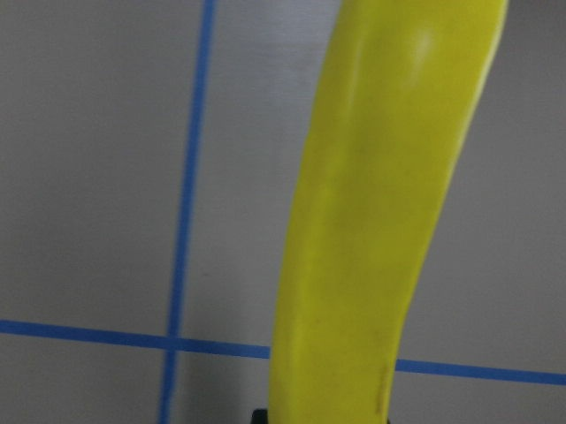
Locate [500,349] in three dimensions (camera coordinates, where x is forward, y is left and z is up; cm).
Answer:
(32.8, -17.5, -11.2)

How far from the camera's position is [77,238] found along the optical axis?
31.9cm

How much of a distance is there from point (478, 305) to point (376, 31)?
0.291 metres

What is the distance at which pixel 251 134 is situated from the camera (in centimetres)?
33.2

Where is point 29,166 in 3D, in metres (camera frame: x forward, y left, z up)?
(0.321, 0.200, 0.035)

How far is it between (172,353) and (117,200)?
5.04 inches

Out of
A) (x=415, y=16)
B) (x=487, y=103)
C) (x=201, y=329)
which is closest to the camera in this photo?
(x=415, y=16)

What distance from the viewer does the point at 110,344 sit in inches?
12.35

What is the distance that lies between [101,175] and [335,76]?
0.874 ft

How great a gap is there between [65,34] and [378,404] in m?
0.353

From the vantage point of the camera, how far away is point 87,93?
0.328 meters

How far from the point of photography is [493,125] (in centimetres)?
34.2

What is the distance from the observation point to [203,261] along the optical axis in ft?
1.058

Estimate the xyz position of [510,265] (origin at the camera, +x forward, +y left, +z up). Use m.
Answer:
(0.334, -0.187, -0.045)

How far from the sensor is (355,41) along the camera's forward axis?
0.345 feet

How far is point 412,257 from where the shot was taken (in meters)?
0.116

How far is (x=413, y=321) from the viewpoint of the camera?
0.327 meters

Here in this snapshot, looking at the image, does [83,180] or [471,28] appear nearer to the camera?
[471,28]

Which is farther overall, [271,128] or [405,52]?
[271,128]

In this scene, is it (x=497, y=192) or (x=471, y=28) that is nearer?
(x=471, y=28)

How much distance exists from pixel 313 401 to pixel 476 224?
0.262 metres

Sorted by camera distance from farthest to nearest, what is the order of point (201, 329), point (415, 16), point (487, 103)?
point (487, 103)
point (201, 329)
point (415, 16)

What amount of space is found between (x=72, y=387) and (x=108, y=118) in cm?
21.0
